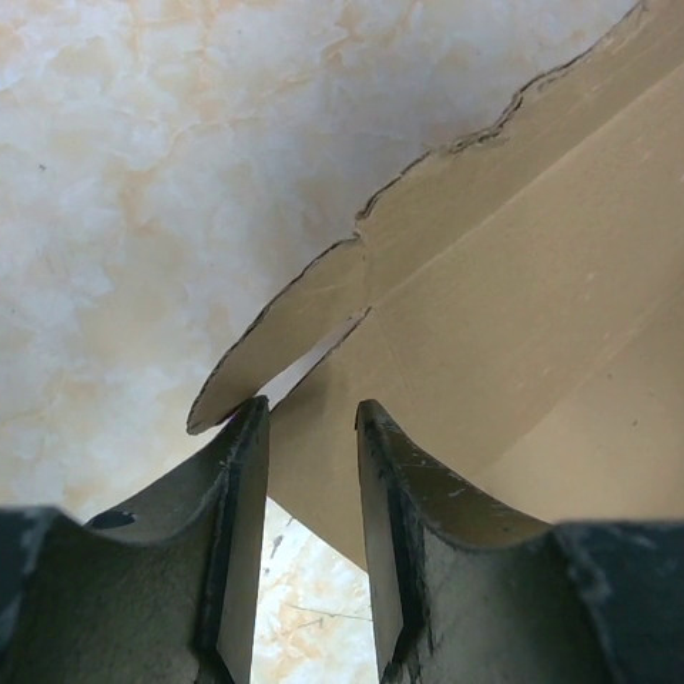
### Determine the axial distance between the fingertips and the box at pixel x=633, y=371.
approximately 150 mm

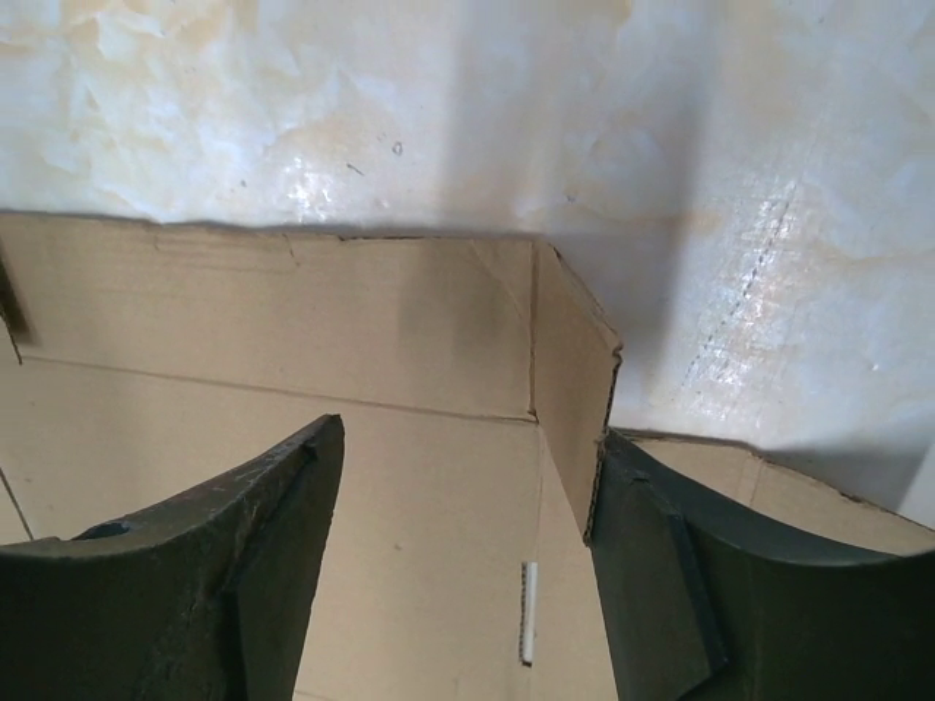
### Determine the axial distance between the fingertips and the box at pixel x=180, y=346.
approximately 57 mm

